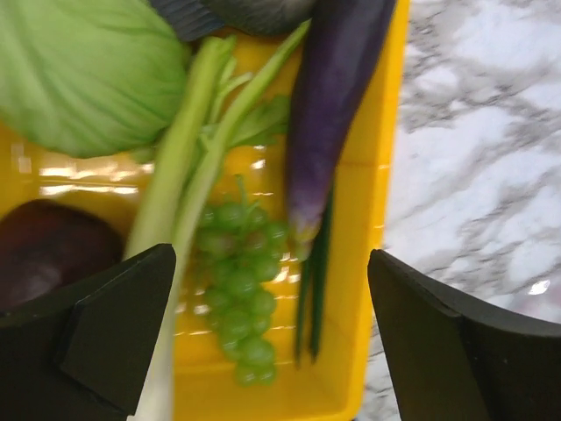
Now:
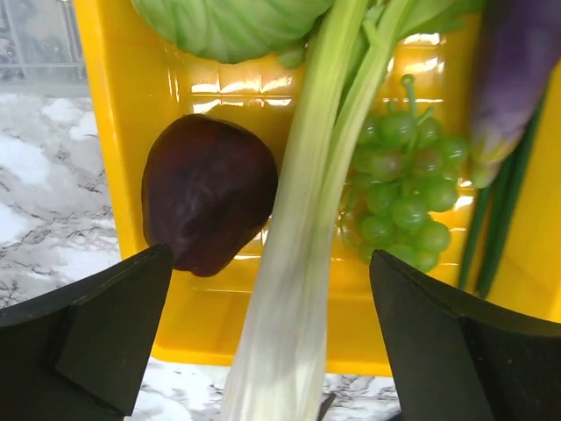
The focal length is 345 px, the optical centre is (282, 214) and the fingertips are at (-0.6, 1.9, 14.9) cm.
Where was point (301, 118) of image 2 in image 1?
[146, 206]
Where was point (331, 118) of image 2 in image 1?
[174, 206]
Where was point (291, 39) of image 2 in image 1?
[138, 143]
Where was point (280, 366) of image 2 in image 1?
out of view
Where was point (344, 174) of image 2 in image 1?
[186, 252]
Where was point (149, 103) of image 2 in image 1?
out of view
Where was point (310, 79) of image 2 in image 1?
[156, 174]
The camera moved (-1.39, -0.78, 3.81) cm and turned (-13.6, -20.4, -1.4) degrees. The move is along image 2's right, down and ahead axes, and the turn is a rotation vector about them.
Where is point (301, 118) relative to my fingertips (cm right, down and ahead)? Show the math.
Match in image 1: (146, 206)
Lens distortion: small
Without the rotation = (146, 206) rotated by (13.6, 20.4, 1.4) degrees = (275, 123)
Shift in x = 275 - 301 = -26 px
Pixels from centre = 275 - 282 = -7 px
Depth = (focal length * move right - pixels from centre * move ahead) / shift = (345 * (-1.39) - (-7) * 3.81) / (-26) = (-479.55 - (-26.67)) / (-26) = -452.88 / (-26) = 17.4 cm
Right of the camera = (x - centre x) * depth / focal length = (301 - 282) * 17.4 / 345 = 1.0 cm
Down from the camera = (y - centre y) * depth / focal length = (118 - 214) * 17.4 / 345 = -4.8 cm
From the fingertips = (right, down, depth) - fingertips = (1.0, -4.8, 17.4) - (-0.6, 1.9, 14.9) = (1.6, -6.7, 2.5) cm
Between the fingers? no
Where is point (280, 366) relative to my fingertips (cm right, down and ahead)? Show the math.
Match in image 1: out of view, so can't triangulate
Depth by eye ~ 15.8 cm
Right of the camera = (x - centre x) * depth / focal length = (280 - 282) * 15.8 / 345 = -0.1 cm
Down from the camera = (y - centre y) * depth / focal length = (366 - 214) * 15.8 / 345 = 7.0 cm
From the fingertips = (right, down, depth) - fingertips = (-0.1, 7.0, 15.8) - (-0.6, 1.9, 14.9) = (0.5, 5.1, 0.9) cm
Between the fingers? no
